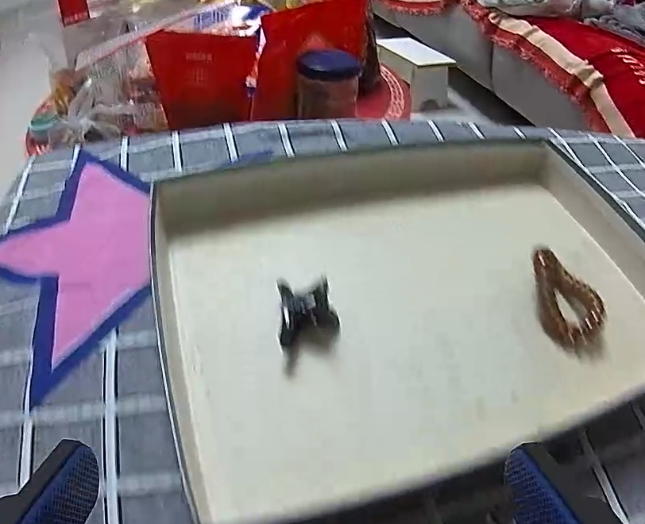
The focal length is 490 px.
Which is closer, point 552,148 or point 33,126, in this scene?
point 552,148

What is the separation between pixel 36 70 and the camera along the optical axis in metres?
2.146

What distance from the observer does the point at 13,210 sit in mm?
311

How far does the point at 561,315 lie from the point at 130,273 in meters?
0.243

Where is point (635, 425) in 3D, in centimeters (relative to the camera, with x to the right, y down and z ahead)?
(16.3, 8.0, 20.6)

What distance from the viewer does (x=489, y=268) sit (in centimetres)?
28.1

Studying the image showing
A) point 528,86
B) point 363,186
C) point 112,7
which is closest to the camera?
point 363,186

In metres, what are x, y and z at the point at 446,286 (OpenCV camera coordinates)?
(0.069, 0.013, 0.269)

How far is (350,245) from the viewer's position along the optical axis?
0.290 m

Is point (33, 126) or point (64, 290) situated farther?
point (33, 126)

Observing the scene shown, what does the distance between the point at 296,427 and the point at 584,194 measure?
263 millimetres

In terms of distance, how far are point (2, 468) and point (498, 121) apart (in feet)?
5.843

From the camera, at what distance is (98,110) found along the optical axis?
687mm

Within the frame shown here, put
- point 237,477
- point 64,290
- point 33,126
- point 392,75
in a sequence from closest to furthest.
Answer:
point 237,477 < point 64,290 < point 33,126 < point 392,75

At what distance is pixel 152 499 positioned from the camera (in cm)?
17.4

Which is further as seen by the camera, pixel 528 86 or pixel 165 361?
pixel 528 86

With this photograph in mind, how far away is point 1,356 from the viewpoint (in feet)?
0.720

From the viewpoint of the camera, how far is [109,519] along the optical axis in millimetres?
165

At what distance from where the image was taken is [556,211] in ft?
1.097

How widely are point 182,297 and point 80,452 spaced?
0.542 ft

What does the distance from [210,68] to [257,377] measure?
536mm

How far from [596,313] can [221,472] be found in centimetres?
20.8

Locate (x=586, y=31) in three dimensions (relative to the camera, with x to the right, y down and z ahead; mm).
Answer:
(760, -679, 1156)
